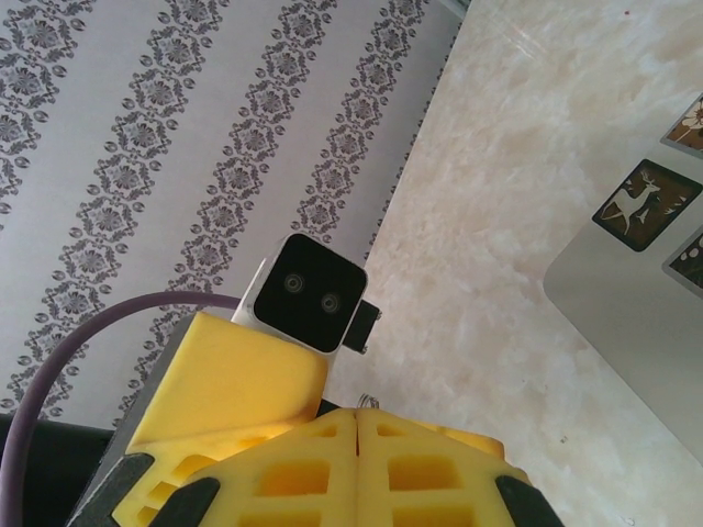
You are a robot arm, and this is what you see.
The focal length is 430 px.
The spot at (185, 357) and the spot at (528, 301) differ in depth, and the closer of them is the spot at (185, 357).
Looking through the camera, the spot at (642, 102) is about 33.2 centimetres away.
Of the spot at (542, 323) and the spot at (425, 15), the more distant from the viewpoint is the spot at (425, 15).
